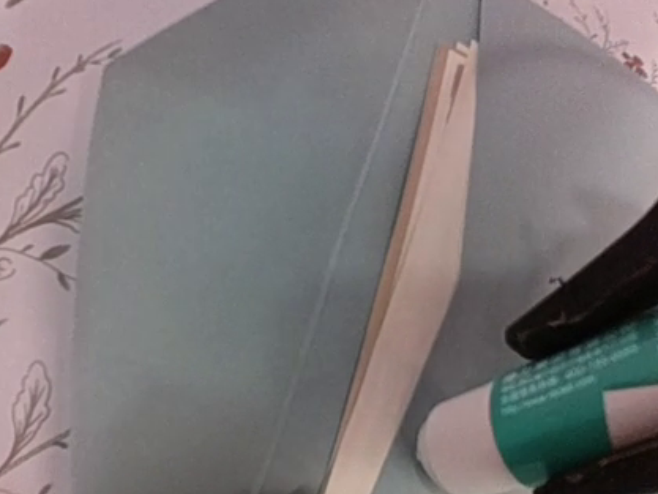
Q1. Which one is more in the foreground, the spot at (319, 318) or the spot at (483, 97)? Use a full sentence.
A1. Of the two, the spot at (319, 318) and the spot at (483, 97), the one nearest the camera is the spot at (319, 318).

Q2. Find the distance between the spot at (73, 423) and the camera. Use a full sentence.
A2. The z-distance from the camera to the spot at (73, 423) is 0.081m.

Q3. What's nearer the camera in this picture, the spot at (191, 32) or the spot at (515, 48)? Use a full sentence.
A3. In the comparison between the spot at (191, 32) and the spot at (515, 48), the closer to the camera is the spot at (191, 32).

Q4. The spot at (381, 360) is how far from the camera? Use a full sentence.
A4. From the viewpoint of this photo, the spot at (381, 360) is 0.108m away.

